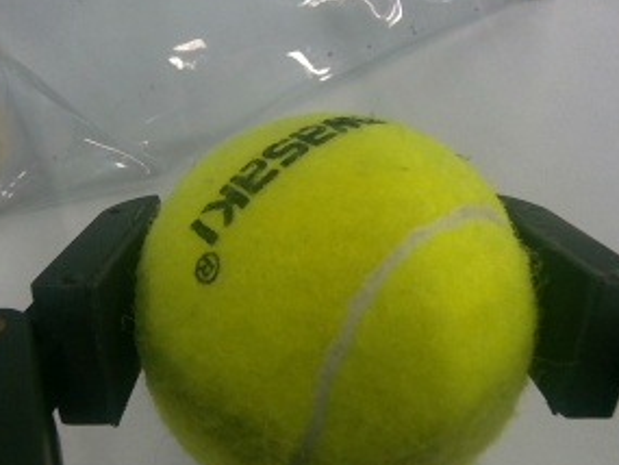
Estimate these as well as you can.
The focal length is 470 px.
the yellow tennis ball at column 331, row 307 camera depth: 2.5 inches
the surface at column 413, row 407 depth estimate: 2.5 inches
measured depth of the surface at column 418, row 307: 2.5 inches
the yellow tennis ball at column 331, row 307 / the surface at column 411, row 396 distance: 0.6 inches
